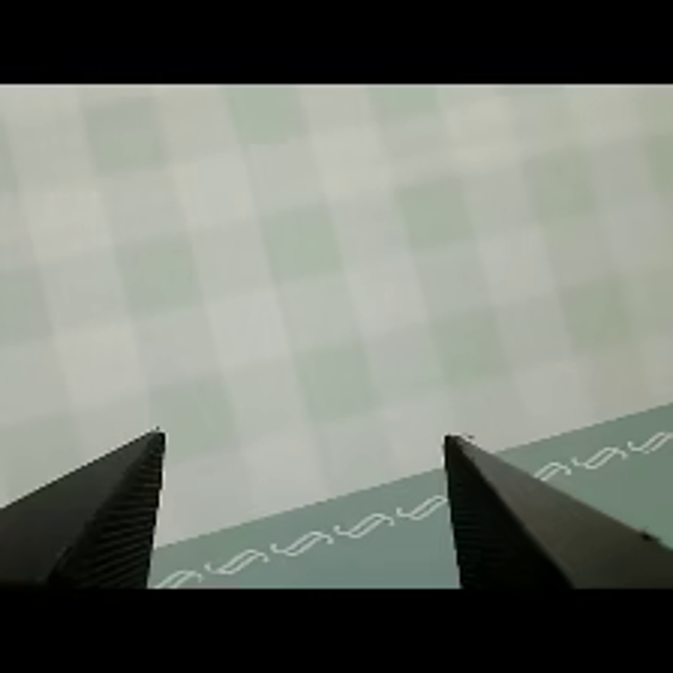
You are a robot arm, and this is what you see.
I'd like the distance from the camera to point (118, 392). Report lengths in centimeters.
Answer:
around 37.4cm
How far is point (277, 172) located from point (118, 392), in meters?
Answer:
around 0.147m
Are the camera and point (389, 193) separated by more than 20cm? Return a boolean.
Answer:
true
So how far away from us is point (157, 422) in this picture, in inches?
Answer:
around 14.8in
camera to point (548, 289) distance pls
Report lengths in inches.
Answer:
around 16.4in
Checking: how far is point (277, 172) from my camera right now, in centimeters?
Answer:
around 39.8cm
